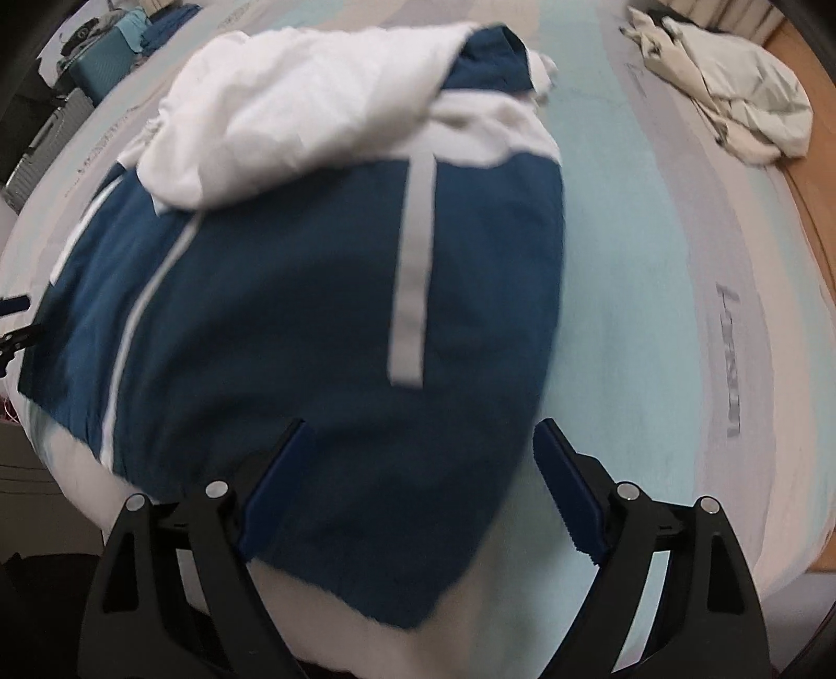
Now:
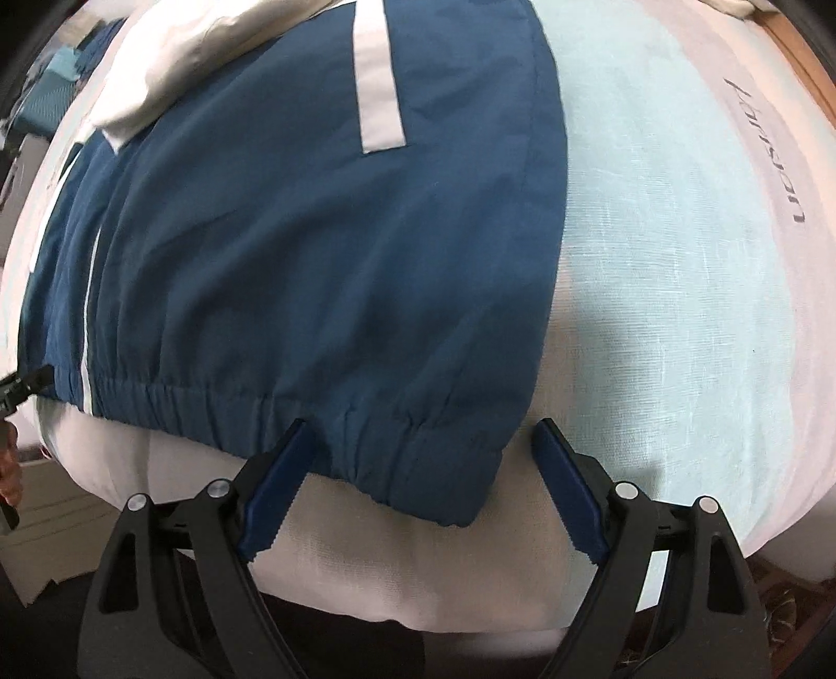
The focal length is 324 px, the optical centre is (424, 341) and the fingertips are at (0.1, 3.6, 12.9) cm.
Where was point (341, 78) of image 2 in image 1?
[381, 290]
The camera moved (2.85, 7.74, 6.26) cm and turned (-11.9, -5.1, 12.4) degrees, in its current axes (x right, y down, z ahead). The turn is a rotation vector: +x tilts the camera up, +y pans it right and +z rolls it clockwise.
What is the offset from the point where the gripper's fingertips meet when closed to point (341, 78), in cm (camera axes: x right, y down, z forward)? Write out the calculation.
Match in image 1: (381, 290)
Lens distortion: too large to triangulate
Depth ≈ 13.6 cm
Right of the camera ≈ -4.8 cm
Down from the camera ≈ -15.2 cm
Offset = (right, down, depth) - fingertips = (-4.8, -15.2, 13.6) - (0.1, 3.6, 12.9) = (-4.9, -18.8, 0.7) cm
Between the fingers? no
